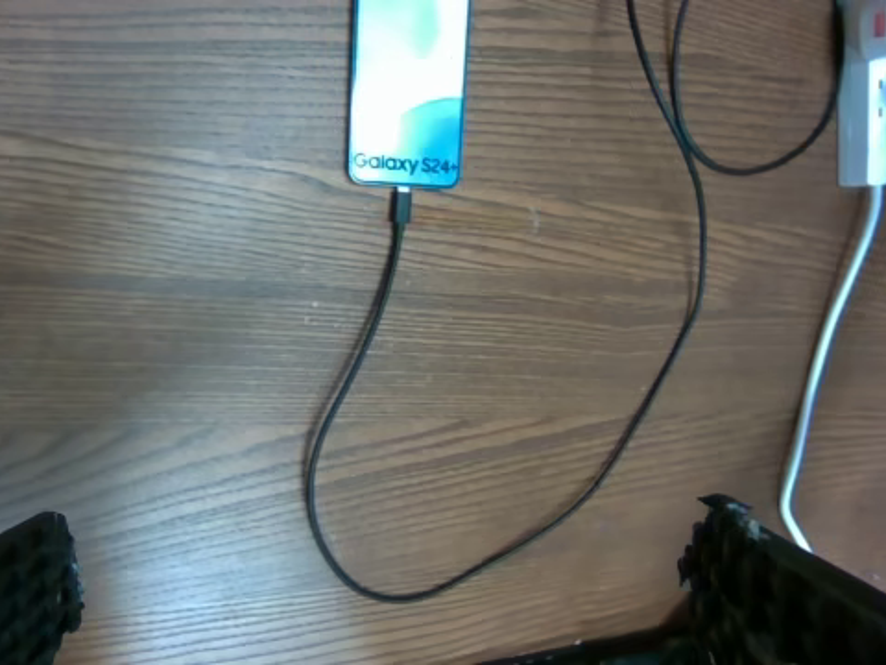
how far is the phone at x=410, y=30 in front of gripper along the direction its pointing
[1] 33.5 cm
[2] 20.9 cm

[1] 33.5 cm

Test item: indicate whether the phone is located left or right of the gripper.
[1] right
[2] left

[1] right

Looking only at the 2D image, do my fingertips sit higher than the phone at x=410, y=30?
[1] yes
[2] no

[2] no

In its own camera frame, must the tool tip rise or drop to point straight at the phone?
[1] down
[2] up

[2] up

